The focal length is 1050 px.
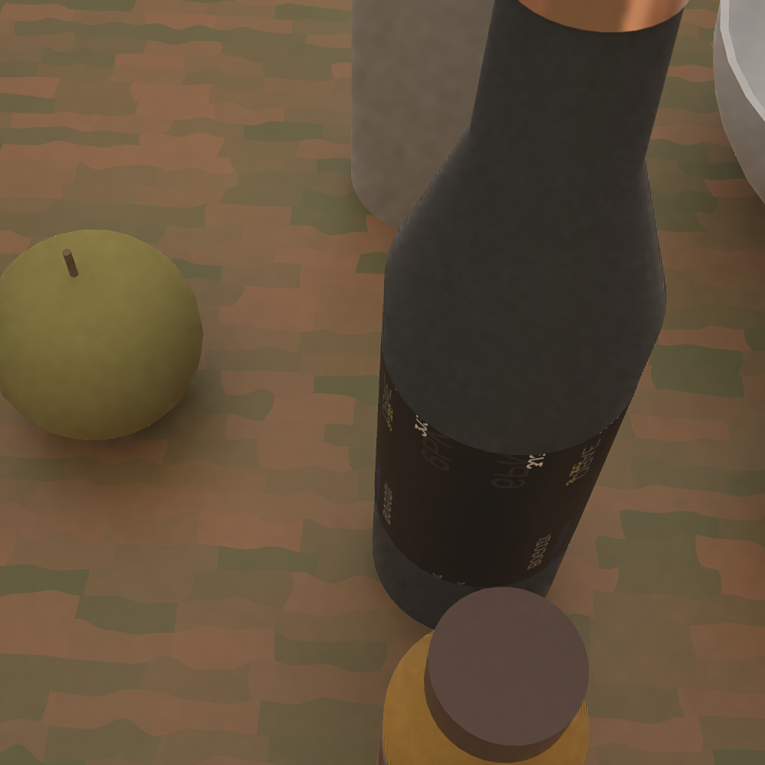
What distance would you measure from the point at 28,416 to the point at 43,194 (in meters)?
0.125

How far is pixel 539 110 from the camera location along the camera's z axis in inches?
6.54

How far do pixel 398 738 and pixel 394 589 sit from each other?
10.3cm

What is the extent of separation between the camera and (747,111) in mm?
354

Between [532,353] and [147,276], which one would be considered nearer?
[532,353]

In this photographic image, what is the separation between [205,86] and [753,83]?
228mm

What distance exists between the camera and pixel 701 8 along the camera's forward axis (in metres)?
0.490

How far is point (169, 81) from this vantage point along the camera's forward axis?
0.453 metres

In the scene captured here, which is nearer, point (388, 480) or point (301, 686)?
point (388, 480)

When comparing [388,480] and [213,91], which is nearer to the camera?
[388,480]

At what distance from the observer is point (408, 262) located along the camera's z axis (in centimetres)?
21.1

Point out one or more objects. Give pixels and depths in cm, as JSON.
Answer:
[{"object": "bottle", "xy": [490, 687], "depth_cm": 19.3}]

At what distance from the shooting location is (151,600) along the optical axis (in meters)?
0.327

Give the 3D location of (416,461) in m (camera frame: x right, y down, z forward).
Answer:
(0.008, 0.019, 0.247)

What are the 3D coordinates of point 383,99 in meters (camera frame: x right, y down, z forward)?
(0.000, -0.097, 0.362)

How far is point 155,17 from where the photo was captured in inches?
18.72

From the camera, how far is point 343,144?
0.435m

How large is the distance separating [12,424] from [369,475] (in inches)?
4.85
